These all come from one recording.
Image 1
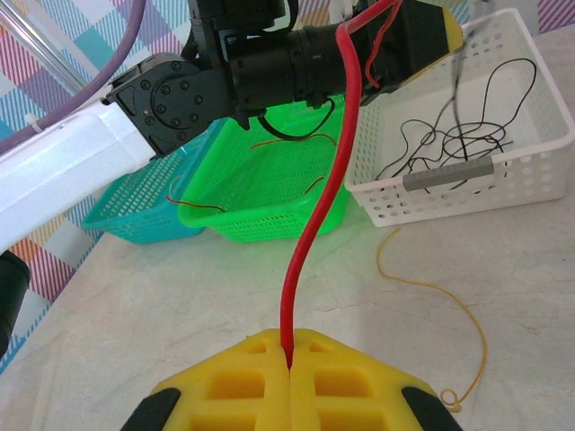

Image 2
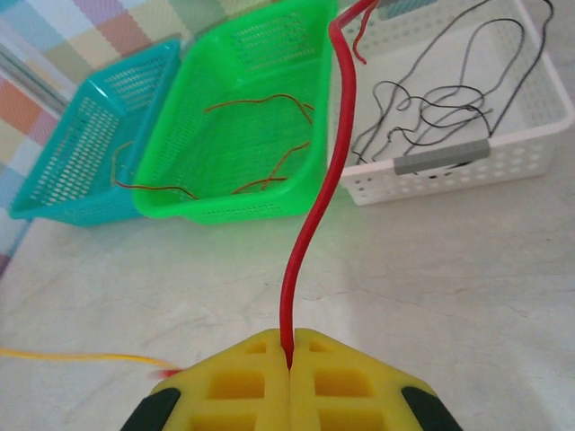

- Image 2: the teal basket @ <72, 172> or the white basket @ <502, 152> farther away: the teal basket
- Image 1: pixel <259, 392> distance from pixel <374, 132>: 491 millimetres
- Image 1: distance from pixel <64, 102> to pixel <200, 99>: 817 millimetres
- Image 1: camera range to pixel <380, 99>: 584 millimetres
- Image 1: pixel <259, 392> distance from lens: 72 millimetres
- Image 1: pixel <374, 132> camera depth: 515 millimetres
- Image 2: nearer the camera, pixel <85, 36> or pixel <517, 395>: pixel <517, 395>
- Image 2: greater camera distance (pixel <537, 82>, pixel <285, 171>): pixel <285, 171>
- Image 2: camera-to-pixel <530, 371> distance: 277 millimetres
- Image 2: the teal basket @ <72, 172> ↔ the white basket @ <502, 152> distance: 690 millimetres
